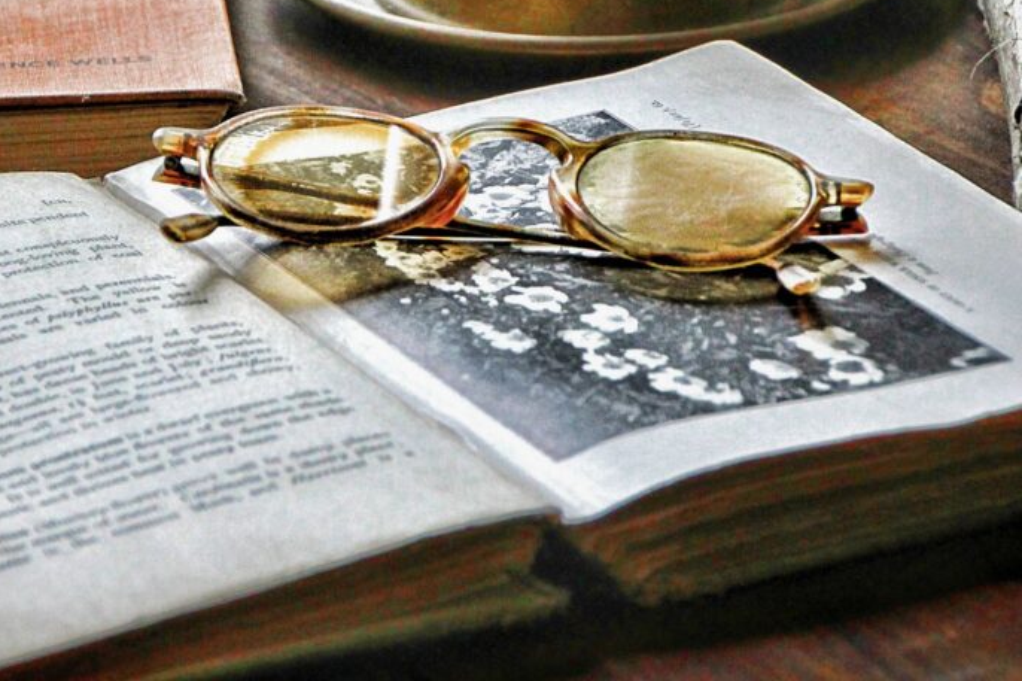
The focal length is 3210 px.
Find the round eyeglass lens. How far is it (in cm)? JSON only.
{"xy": [324, 169], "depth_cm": 60.4}
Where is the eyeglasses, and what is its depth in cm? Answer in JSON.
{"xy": [583, 191], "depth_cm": 59.0}
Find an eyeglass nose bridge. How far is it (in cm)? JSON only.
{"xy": [517, 133], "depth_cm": 61.0}
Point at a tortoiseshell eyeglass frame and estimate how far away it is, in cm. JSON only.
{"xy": [452, 191], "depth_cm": 58.8}
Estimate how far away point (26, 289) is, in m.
0.567
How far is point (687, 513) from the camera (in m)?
0.516
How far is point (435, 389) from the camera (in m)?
0.542
